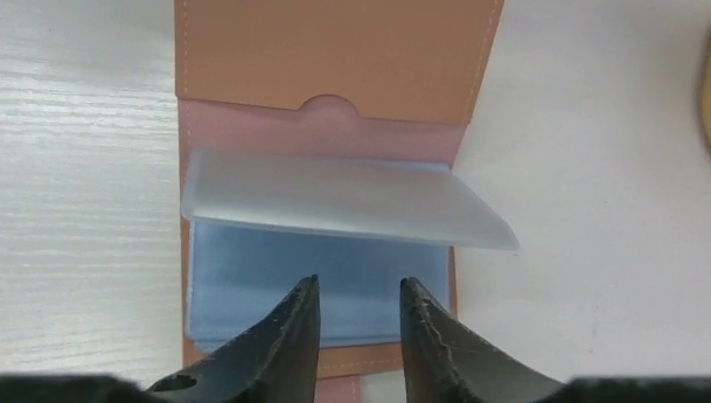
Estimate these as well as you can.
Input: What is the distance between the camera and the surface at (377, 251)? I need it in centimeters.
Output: It's roughly 16.9 centimeters from the lens.
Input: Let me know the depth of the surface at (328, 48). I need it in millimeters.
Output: Approximately 172 millimeters.
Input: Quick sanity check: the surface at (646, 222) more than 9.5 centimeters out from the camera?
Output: yes
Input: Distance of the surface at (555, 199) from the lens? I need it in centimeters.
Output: It's 22.4 centimeters away.
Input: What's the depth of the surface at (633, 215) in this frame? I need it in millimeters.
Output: Approximately 235 millimeters.
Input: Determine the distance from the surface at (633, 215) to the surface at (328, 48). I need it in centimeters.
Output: I'd say 16.4 centimeters.
